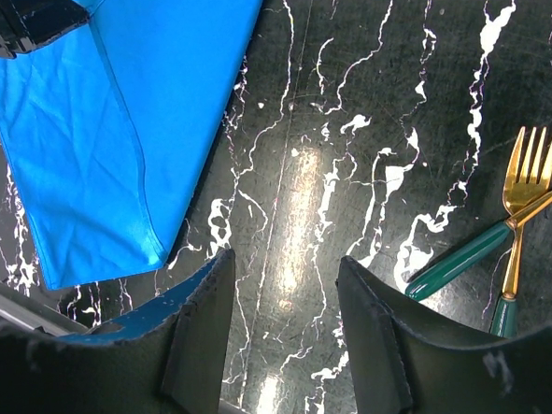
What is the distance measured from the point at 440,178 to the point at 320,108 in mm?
101

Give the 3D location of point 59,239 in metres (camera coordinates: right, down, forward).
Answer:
(-0.258, 0.039, 0.439)

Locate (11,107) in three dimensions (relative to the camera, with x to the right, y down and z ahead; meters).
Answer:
(-0.315, -0.118, 0.444)

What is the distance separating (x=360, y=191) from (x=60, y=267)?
37.7cm

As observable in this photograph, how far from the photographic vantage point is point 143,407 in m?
0.06

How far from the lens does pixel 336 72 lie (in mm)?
271

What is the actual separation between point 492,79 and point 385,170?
8.8cm

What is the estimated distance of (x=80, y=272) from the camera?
1.412 feet

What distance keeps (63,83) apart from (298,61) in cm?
27.2

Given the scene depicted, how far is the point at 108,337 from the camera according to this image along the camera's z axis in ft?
0.22

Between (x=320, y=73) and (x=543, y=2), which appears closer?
(x=543, y=2)

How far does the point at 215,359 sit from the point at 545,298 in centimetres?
22.8

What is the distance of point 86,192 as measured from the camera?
40.6 centimetres

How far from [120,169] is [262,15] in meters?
0.21

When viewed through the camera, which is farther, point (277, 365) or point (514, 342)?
point (277, 365)

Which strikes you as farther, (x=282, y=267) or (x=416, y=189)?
(x=282, y=267)

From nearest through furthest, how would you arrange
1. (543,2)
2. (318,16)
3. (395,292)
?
(395,292) → (543,2) → (318,16)

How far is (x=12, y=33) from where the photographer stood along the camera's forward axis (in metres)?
0.28

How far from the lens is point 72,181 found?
41.4 centimetres

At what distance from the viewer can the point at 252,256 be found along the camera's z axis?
1.068ft

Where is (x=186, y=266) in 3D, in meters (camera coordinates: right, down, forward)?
(-0.088, 0.059, 0.361)

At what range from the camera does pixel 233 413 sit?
361 millimetres

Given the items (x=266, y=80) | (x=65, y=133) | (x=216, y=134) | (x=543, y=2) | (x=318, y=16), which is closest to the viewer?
(x=543, y=2)
